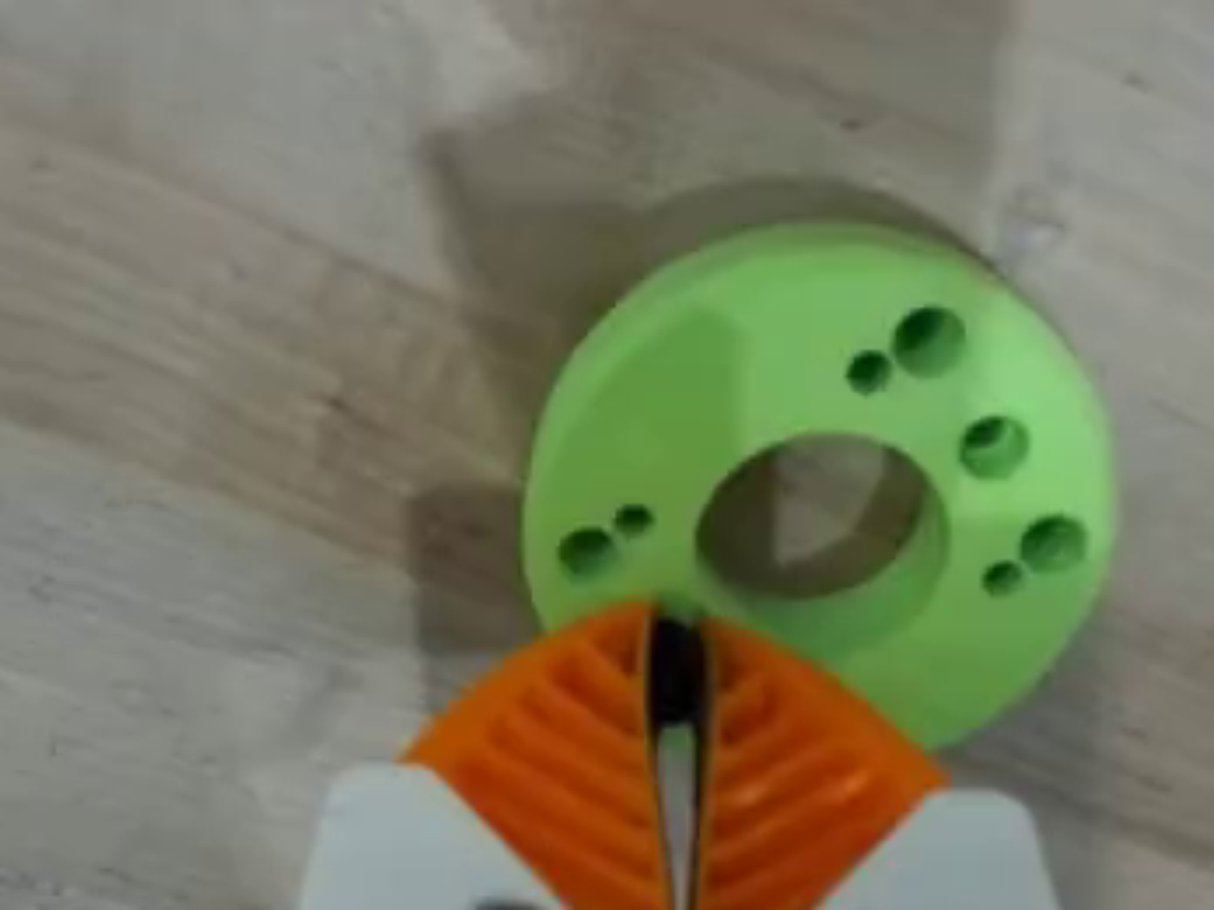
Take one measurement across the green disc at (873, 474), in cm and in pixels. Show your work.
Actual size ≈ 8.9 cm
Opposite edges: (556, 374), (1110, 550)
Size in the image = sqrt((1110 - 556)^2 + (550 - 374)^2) = 581 px
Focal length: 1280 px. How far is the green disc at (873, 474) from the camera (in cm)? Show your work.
Distance = focal length * actual size / size in the image = 1280 * 8.9 / 581 = 19.6 cm
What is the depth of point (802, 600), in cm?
21.5
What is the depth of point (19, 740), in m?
0.23
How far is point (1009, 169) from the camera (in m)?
0.19
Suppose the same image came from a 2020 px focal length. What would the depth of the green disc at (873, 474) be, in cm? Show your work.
Distance = focal length * actual size / size in the image = 2020 * 8.9 / 581 = 30.9 cm
